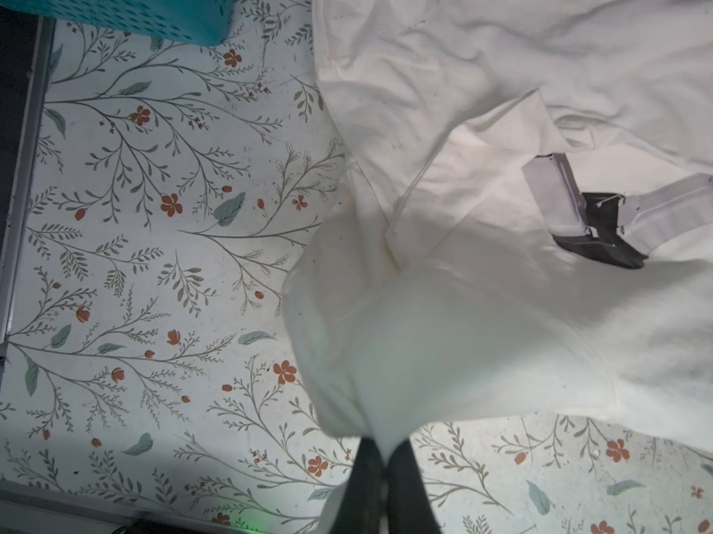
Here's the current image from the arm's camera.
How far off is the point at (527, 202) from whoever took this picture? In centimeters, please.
22.2 cm.

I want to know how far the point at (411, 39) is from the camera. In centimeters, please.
23.8 cm from the camera.

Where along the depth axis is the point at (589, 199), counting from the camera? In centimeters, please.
That's 22.0 cm.

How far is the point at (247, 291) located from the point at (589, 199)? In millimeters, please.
Estimated: 285 mm.

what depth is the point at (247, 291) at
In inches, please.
10.3 in from the camera.

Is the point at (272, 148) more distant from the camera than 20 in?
No.

